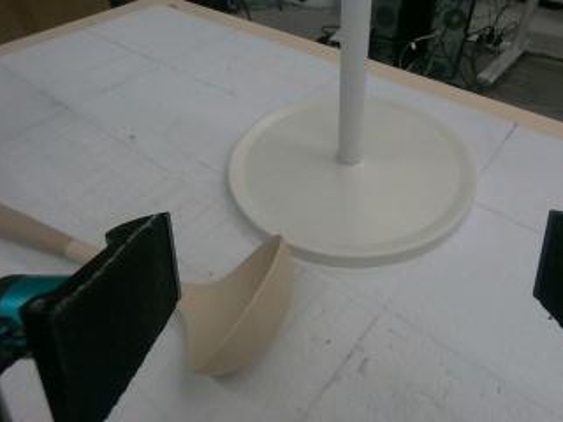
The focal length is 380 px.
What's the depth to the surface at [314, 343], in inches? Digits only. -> 9.0
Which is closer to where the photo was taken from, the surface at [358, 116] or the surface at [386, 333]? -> surface at [386, 333]
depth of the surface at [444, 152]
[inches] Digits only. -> 12.6
